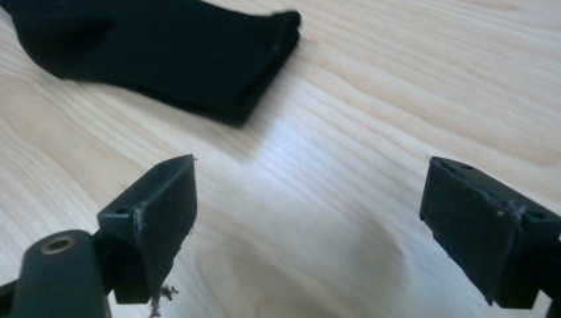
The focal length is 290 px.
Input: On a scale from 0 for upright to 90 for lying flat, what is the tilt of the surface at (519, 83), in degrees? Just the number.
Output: 90
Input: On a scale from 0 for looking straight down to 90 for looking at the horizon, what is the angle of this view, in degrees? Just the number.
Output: 29
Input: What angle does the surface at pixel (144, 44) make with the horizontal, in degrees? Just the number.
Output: 4
